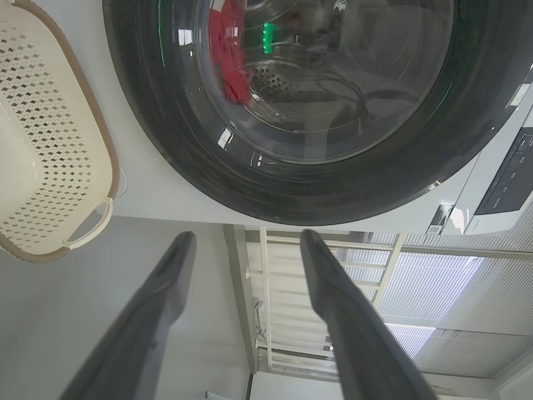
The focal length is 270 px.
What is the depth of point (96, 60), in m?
0.374
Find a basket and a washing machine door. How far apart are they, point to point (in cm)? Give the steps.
Basket: pixel (58, 73), depth ≈ 37.5 cm
Washing machine door: pixel (158, 139), depth ≈ 38.8 cm
Gap across the image ≈ 17.2 cm
Depth gap = 38.8 - 37.5 = 1.3 cm
Distance = √(gap across the image² + depth gap²) = √(17.2² + 1.3²) = 17.2 cm
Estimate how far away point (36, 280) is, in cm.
48.0
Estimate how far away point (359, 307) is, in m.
0.068
